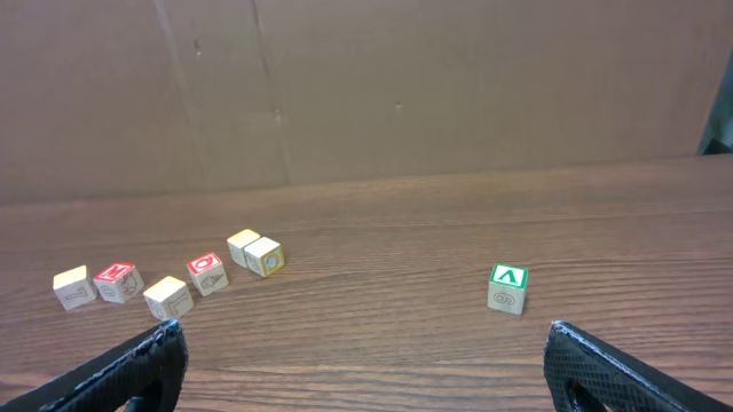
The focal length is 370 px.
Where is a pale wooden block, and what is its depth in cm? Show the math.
Position in the image: (75, 291)
Edges: (68, 272), (80, 305)
Size in pixels = √((80 - 68)² + (305 - 272)²) = 35 px
Physical size ≈ 3.9 cm
Depth = focal length · physical size / size in pixels = 370 · 3.9 / 35 = 41.2 cm
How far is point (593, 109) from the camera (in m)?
0.563
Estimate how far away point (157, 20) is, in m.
0.541
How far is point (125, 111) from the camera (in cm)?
60.8
